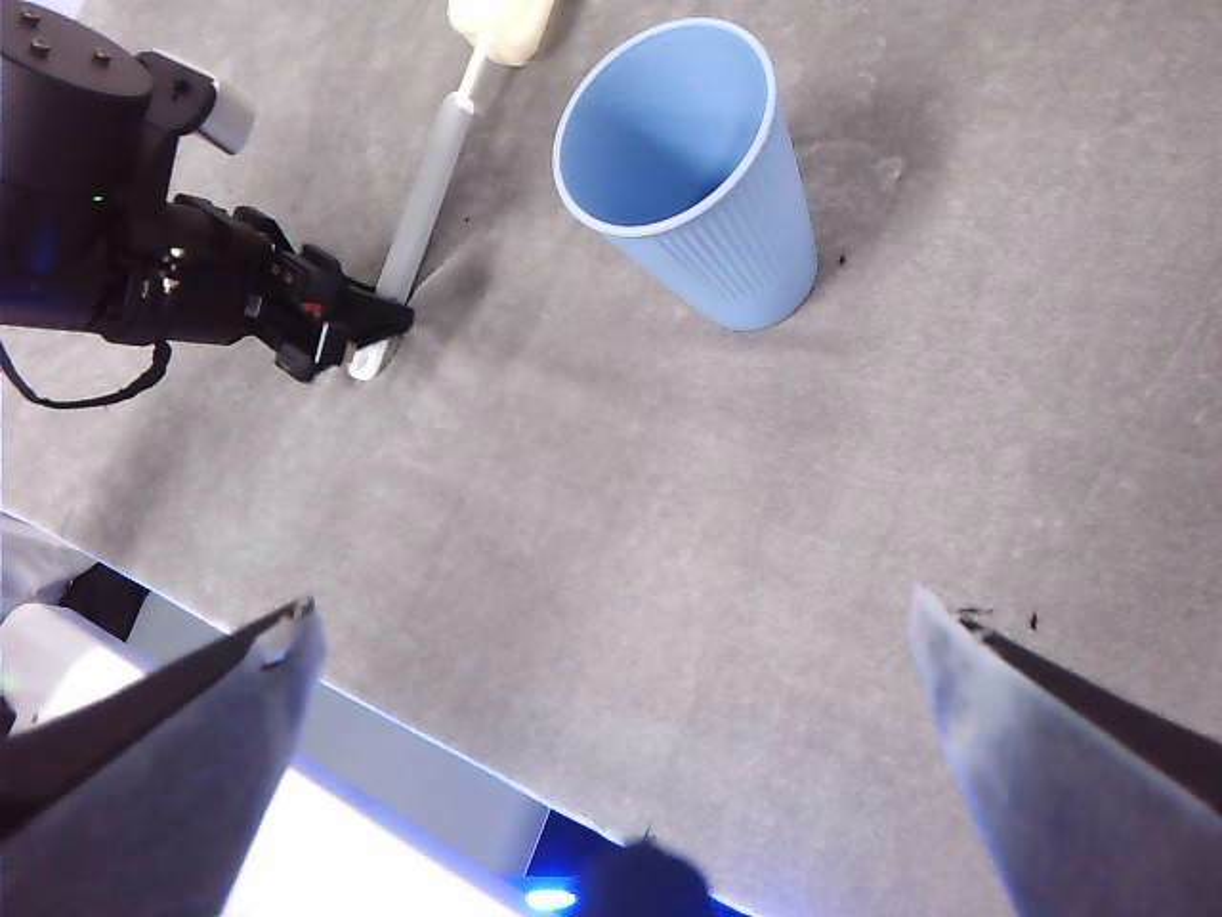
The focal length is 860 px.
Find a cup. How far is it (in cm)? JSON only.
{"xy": [673, 153], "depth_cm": 35.2}
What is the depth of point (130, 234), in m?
0.34
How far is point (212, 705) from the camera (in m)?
0.09
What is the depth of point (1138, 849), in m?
0.06
